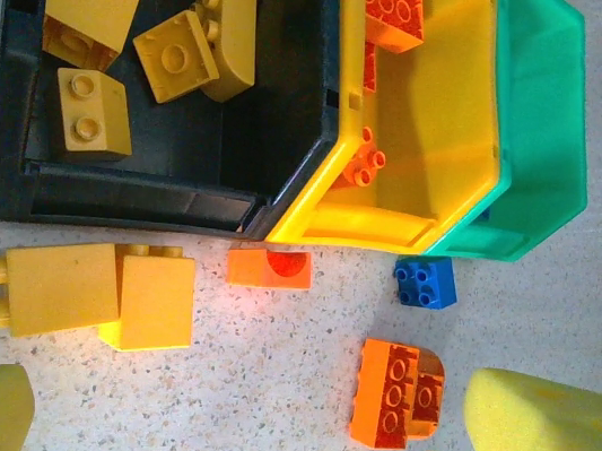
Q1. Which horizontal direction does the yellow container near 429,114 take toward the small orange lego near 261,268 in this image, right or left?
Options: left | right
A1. left

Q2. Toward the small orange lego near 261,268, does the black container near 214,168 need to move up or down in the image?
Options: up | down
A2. down

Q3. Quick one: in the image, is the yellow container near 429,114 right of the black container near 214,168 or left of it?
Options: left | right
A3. right

